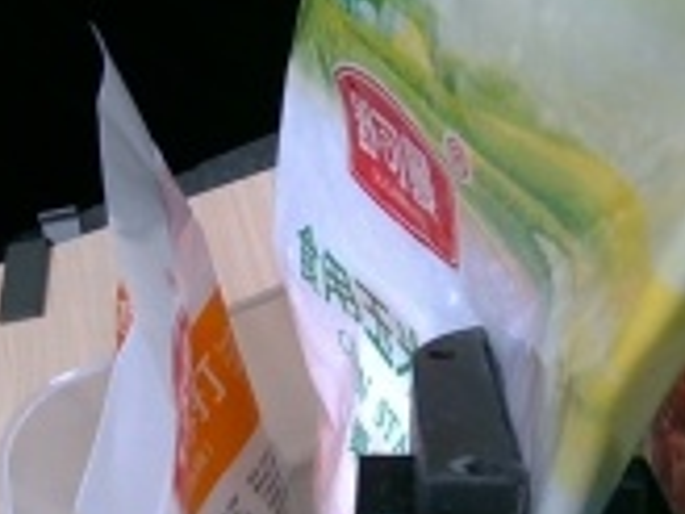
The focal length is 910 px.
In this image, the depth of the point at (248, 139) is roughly 113.4cm.
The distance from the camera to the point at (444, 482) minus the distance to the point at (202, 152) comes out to -104.6cm.
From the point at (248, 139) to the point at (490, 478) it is 107.6cm.
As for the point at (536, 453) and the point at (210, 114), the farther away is the point at (210, 114).
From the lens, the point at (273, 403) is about 32.2cm away.
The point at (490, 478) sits 7.7cm from the camera.
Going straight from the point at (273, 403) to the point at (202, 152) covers 83.3cm.
